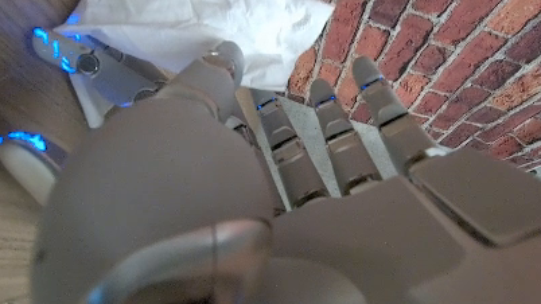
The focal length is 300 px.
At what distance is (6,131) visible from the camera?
159mm

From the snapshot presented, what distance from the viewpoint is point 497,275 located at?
0.161ft

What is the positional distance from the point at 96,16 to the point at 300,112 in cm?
84.3

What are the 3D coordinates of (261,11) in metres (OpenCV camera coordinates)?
(-0.004, -0.067, 0.151)

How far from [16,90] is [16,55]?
0.02 m

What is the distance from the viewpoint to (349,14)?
23.32 inches

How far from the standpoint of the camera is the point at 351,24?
615 mm

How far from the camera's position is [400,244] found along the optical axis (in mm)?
58

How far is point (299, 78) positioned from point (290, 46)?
2.245 feet

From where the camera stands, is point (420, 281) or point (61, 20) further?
point (61, 20)

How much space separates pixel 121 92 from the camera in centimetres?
16.0

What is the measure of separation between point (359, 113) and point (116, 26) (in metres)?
0.82

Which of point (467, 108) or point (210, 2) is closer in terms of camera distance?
point (210, 2)

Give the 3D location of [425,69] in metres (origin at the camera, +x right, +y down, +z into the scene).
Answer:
(0.356, -0.175, 0.660)

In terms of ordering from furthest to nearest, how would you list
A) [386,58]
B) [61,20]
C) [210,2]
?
1. [386,58]
2. [61,20]
3. [210,2]

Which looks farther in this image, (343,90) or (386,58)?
(343,90)

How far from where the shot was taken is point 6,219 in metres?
0.17

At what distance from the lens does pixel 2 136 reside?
15.8 cm

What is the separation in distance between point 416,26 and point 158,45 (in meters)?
0.57

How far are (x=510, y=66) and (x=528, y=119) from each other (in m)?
0.20

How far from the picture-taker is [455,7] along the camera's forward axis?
0.51 metres

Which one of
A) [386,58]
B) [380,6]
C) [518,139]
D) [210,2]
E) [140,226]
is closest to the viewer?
[140,226]

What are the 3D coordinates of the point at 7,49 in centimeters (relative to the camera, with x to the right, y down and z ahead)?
(-12.7, -4.6, 14.7)
